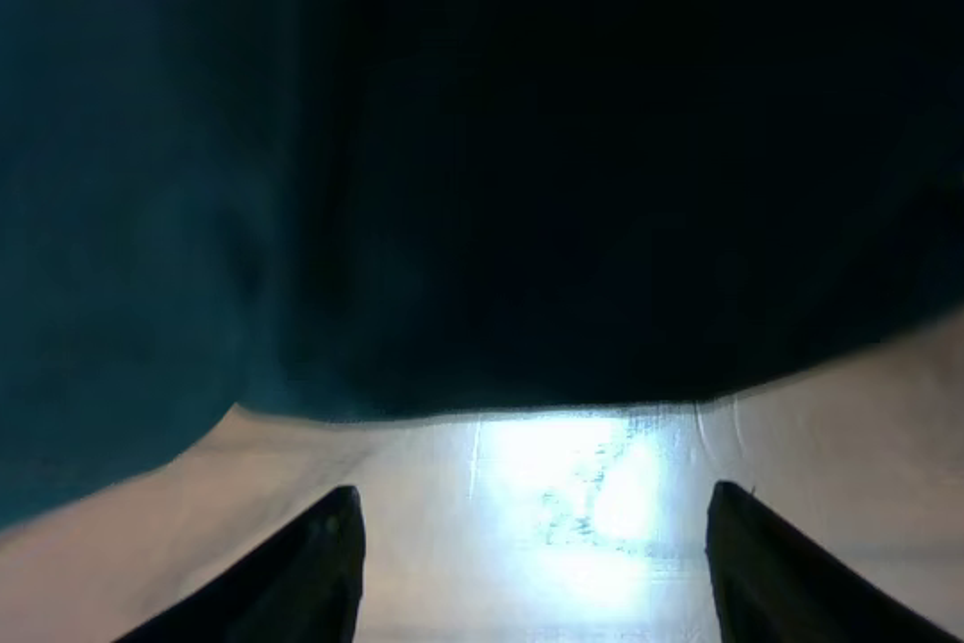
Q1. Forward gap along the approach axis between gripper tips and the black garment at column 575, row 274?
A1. 0.042 m

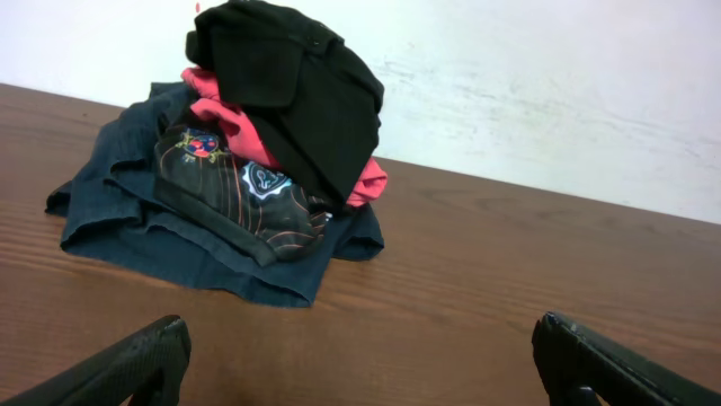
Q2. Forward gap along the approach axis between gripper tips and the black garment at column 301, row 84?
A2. 0.251 m

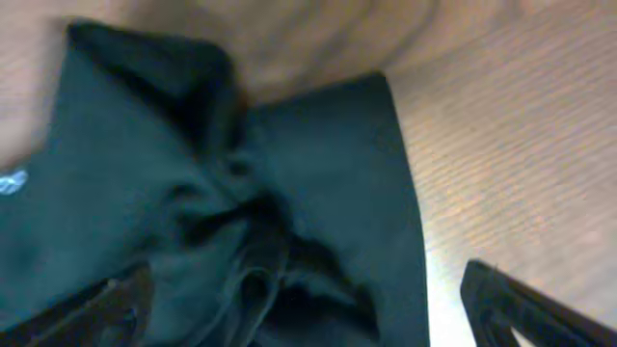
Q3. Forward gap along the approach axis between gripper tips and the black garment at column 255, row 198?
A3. 0.075 m

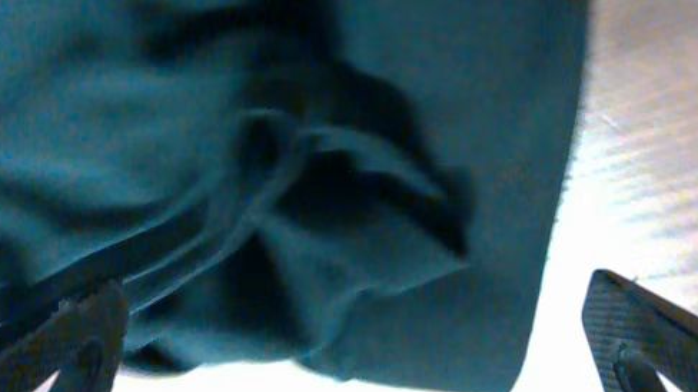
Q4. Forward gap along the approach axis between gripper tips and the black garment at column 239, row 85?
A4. 0.064 m

